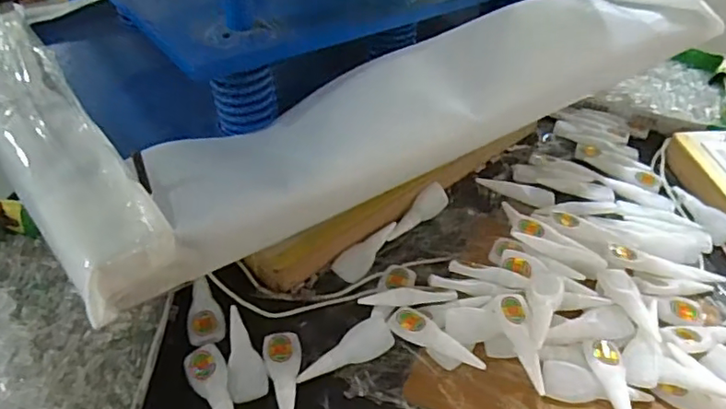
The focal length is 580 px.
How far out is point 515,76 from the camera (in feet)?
1.654

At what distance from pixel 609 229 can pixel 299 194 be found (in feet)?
1.070

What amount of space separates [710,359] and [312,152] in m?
0.373

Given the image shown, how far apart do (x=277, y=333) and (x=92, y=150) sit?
0.685 ft

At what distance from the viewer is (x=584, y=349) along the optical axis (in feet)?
1.555

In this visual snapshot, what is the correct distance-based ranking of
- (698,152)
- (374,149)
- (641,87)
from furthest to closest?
1. (641,87)
2. (698,152)
3. (374,149)

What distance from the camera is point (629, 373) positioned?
46.4cm

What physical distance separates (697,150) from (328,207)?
0.479 meters

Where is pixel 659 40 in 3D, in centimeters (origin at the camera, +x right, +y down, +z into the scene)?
(32.1, -17.8, 63.0)

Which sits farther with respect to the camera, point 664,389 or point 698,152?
point 698,152

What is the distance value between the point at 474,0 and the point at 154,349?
15.76 inches

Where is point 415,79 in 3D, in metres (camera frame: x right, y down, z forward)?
(0.042, -0.099, 0.463)

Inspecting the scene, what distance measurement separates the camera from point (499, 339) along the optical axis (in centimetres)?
48.9

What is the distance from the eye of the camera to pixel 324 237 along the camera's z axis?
55.7 centimetres

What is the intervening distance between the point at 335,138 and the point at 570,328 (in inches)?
9.86

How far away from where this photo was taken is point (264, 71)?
16.73 inches

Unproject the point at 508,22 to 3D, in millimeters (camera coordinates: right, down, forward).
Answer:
(123, -154, 492)

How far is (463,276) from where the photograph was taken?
1.751 feet

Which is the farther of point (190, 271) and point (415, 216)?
point (415, 216)

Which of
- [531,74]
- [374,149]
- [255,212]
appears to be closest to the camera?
[255,212]

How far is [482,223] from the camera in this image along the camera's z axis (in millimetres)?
615

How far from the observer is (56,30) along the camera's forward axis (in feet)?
1.758

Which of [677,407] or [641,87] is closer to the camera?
[677,407]
